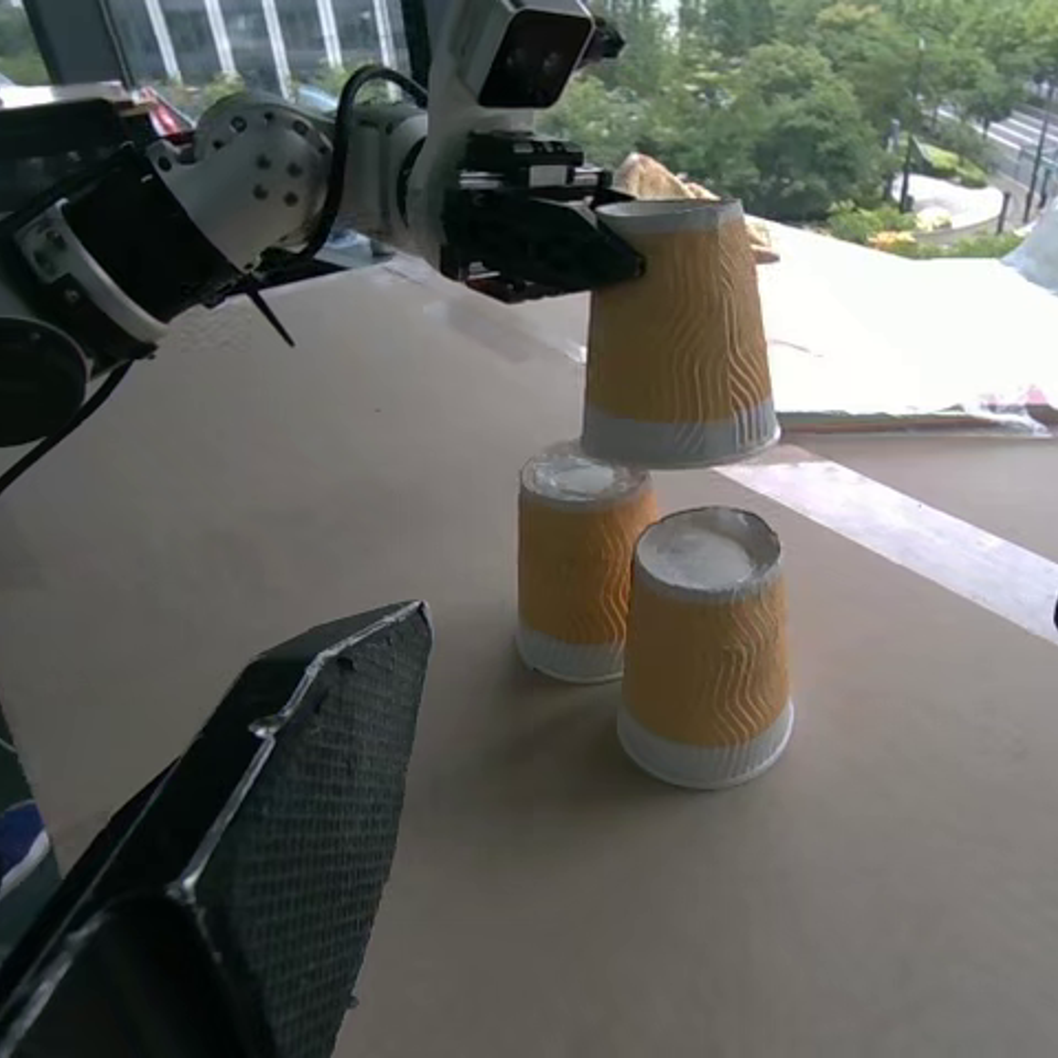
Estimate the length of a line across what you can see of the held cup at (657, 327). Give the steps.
Physical size: about 6.2 cm
Endpoints: (589, 327), (763, 327)
Apparent size = 763 - 589 = 174 px
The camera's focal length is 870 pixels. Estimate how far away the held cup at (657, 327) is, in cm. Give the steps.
Distance from the camera = focal length * physical size / apparent size = 870 * 6.2 / 174 = 31.0 cm
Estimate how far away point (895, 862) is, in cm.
29.2
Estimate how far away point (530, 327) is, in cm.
68.9
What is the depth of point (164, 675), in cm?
37.2
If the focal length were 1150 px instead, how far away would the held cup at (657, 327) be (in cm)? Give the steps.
Distance from the camera = focal length * physical size / apparent size = 1150 * 6.2 / 174 = 41.0 cm
